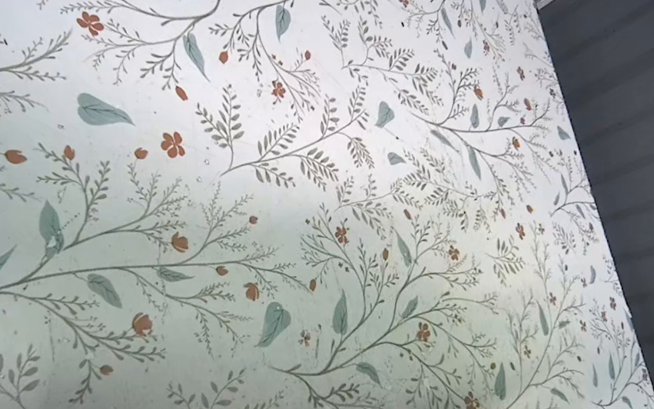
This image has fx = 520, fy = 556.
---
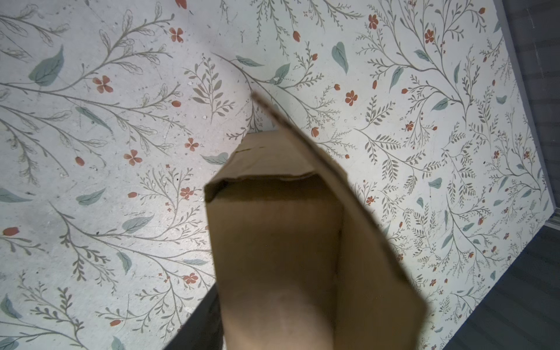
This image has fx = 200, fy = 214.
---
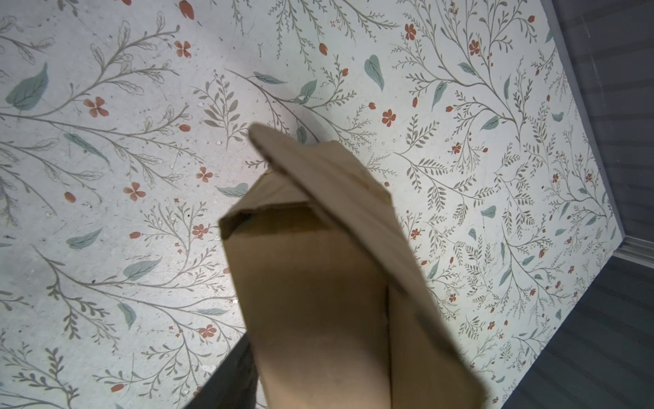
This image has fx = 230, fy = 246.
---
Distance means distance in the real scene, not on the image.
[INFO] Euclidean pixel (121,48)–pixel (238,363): 0.220 meters
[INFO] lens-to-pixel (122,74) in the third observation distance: 0.172 meters
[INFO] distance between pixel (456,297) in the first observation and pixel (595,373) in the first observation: 0.245 meters
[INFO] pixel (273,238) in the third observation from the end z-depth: 0.358 meters
